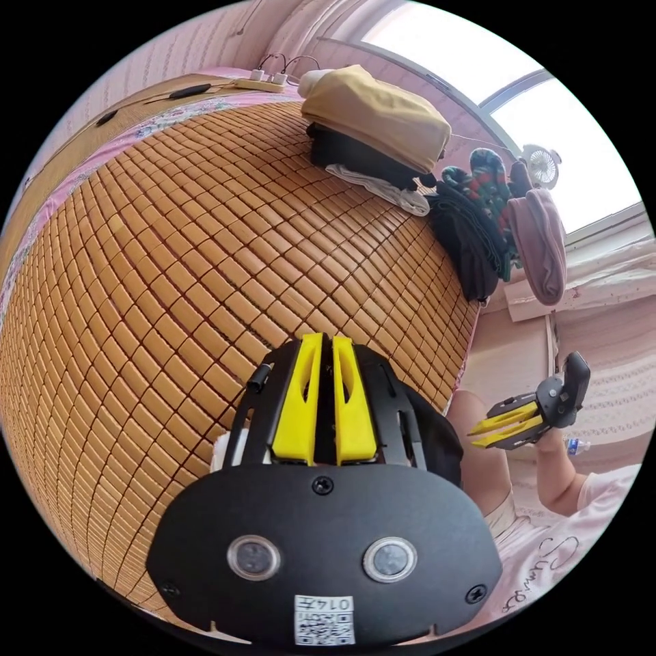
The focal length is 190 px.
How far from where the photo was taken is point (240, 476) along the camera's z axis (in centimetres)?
4.5
